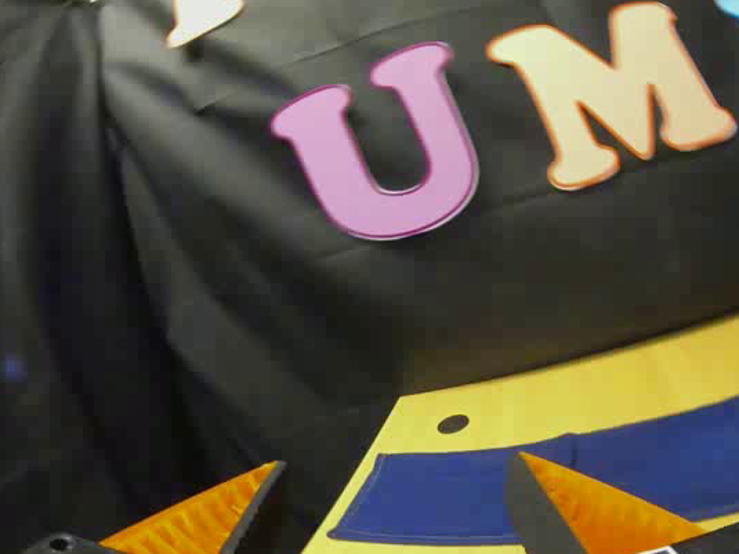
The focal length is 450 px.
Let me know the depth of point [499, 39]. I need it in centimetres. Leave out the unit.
60
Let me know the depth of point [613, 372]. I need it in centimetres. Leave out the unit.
67
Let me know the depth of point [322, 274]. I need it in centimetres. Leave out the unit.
79
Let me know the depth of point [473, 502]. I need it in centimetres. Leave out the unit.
47
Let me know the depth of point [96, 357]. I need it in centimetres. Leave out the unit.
67
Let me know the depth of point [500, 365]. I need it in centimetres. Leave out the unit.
78
